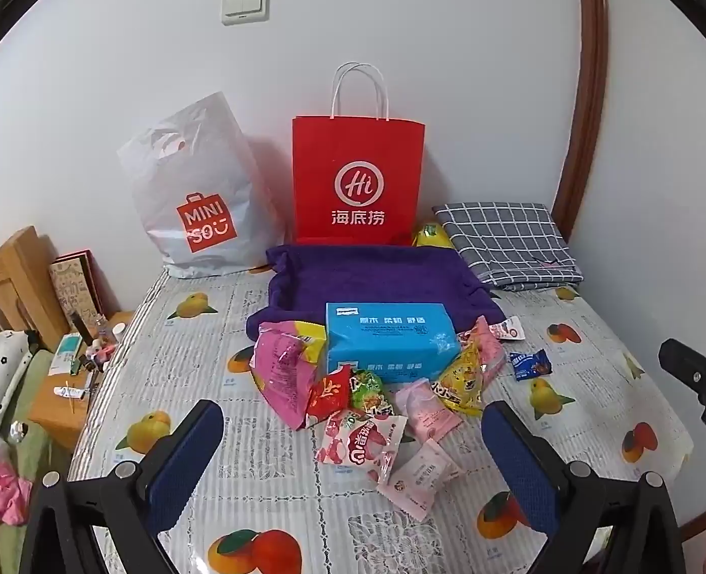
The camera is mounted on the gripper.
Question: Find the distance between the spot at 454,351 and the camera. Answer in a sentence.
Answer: The spot at 454,351 sits about 33.9 cm away.

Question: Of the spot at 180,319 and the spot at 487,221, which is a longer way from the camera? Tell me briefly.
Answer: Looks like the spot at 487,221.

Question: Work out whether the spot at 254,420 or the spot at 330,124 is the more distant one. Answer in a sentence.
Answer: The spot at 330,124 is the farther one.

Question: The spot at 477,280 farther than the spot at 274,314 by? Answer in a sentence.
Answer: It's 10.1 cm farther away.

